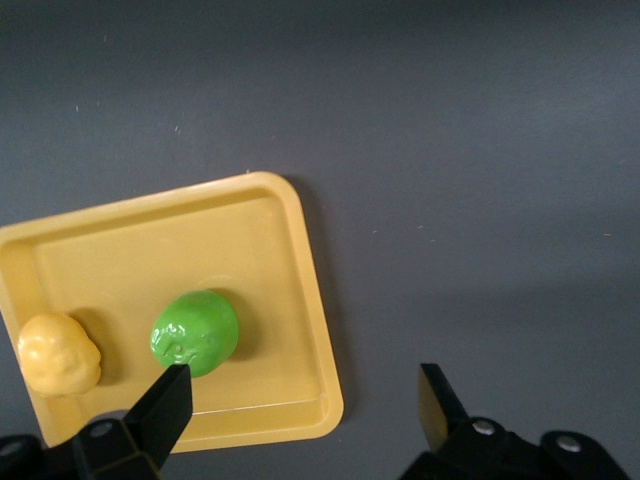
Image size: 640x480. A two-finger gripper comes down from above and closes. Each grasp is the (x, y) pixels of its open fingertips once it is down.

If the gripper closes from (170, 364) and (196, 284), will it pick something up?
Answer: Yes

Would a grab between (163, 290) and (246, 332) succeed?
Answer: No

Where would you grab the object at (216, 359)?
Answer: [[157, 312], [235, 354]]

